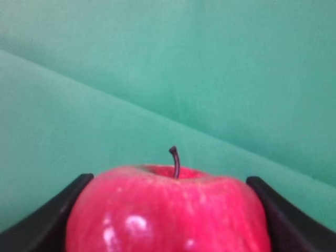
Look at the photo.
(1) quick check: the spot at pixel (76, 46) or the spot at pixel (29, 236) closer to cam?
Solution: spot at pixel (29, 236)
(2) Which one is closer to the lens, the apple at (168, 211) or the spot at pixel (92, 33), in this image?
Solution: apple at (168, 211)
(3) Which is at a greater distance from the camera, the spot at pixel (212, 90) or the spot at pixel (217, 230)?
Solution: spot at pixel (212, 90)
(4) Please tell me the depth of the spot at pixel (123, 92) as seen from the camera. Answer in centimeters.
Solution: 18.6
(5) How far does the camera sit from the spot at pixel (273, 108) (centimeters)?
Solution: 17.6
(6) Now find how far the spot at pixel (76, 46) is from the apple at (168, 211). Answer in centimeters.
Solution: 15.1
